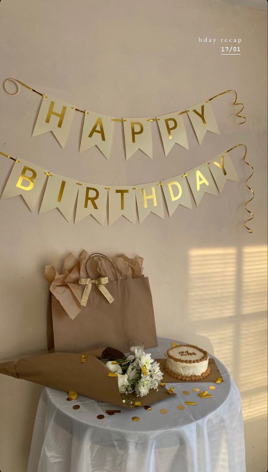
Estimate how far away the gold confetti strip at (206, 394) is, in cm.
118.4
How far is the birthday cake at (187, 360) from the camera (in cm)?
130.4
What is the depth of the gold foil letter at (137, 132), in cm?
162.5
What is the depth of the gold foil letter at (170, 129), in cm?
169.0
